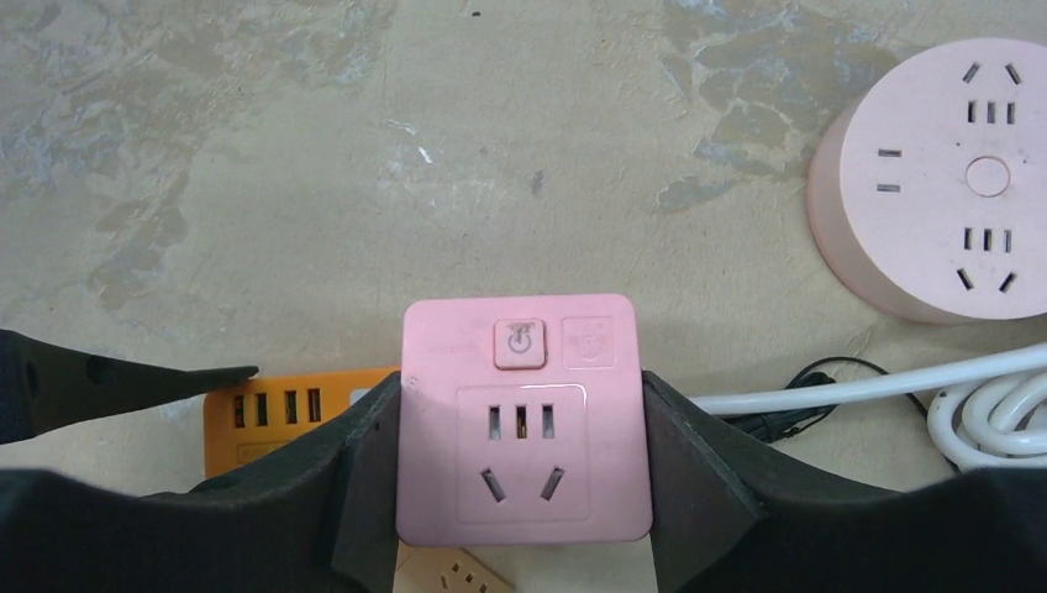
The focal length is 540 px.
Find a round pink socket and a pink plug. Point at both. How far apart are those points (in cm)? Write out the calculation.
Round pink socket: pixel (929, 166), depth ≈ 18.6 cm
Pink plug: pixel (521, 470), depth ≈ 12.1 cm
Gap across the image ≈ 16.5 cm
Depth gap = 18.6 - 12.1 = 6.5 cm
Distance = √(gap across the image² + depth gap²) = √(16.5² + 6.5²) = 17.7 cm
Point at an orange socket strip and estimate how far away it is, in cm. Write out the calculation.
Location: (263, 413)
Edge pixels: (204, 437), (377, 368)
Size in the image = √((377 - 204)² + (437 - 368)²) = 186 px
Physical size ≈ 7.4 cm
Distance = focal length × physical size / size in the image = 540 × 7.4 / 186 = 21.5 cm
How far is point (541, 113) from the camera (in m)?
0.24
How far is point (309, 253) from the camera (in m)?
0.24
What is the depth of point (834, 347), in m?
0.21
